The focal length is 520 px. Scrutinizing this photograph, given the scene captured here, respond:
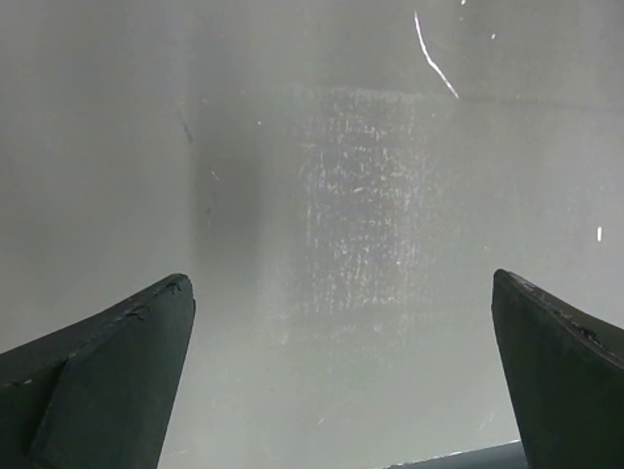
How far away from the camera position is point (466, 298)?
0.826 feet

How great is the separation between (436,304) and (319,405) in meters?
0.073

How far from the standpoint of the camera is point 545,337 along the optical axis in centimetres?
10.7

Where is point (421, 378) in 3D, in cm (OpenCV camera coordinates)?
(5.5, 7.2, 25.5)

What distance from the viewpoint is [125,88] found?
0.619 ft

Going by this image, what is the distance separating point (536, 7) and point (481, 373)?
0.181 m

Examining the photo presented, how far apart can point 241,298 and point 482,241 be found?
11.8cm

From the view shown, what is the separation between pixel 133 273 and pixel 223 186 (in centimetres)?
4.8

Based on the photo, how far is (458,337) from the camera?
25.6cm

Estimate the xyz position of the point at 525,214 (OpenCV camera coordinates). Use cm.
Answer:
(10.7, -1.0, 25.0)

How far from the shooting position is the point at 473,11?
0.717 feet

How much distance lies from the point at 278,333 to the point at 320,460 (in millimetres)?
71

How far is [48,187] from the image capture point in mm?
189

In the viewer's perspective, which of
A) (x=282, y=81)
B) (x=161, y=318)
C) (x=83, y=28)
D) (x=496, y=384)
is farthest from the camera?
(x=496, y=384)

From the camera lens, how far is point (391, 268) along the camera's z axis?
0.236 metres

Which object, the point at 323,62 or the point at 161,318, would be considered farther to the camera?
the point at 323,62

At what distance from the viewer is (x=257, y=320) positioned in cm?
22.3

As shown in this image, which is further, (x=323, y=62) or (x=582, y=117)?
(x=582, y=117)

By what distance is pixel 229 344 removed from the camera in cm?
22.2

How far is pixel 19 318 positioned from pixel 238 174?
0.098 metres

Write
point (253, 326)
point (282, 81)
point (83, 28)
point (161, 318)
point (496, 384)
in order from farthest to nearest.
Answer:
point (496, 384), point (253, 326), point (282, 81), point (83, 28), point (161, 318)

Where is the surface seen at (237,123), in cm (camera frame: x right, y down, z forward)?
(-2.9, -4.4, 20.2)

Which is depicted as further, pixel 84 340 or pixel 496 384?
pixel 496 384
